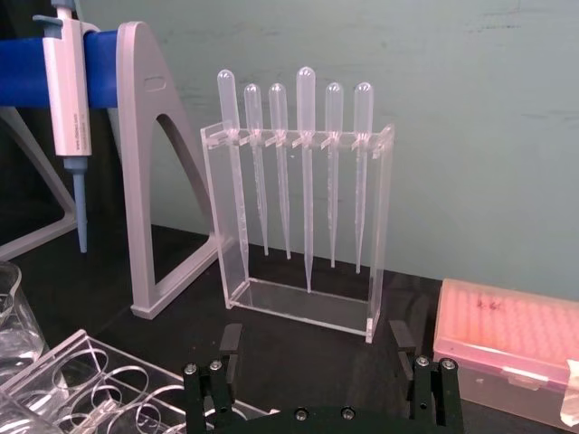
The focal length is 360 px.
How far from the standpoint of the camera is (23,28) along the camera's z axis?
0.735 metres

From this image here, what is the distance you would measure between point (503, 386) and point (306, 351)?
0.502 ft

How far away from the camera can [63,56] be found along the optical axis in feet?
1.034

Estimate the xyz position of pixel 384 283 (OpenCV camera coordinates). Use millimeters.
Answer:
(105, 73, 394)

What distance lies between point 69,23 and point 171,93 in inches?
3.97

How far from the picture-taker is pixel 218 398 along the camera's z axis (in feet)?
0.405

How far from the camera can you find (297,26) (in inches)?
24.28

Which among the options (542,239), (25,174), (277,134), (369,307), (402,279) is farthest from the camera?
(25,174)

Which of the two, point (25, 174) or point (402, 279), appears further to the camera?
point (25, 174)

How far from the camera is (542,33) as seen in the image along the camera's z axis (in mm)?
470

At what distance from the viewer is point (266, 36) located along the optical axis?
0.652 m

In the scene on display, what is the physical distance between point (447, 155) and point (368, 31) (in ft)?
0.777

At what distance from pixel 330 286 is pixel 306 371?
0.114 m

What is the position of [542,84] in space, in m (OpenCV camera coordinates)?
(0.354, -0.187, 0.493)

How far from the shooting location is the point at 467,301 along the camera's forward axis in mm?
283

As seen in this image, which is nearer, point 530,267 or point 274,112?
point 274,112

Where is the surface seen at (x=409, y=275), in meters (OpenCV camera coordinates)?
(0.135, 0.065, 0.400)

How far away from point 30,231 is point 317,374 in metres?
0.543

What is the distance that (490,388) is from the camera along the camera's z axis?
0.251 meters

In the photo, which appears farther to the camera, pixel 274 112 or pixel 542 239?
pixel 542 239

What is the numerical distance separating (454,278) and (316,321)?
429 millimetres

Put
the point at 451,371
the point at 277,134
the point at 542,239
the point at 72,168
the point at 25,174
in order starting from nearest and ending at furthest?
the point at 451,371 → the point at 277,134 → the point at 72,168 → the point at 542,239 → the point at 25,174

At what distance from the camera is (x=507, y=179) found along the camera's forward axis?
1.843ft
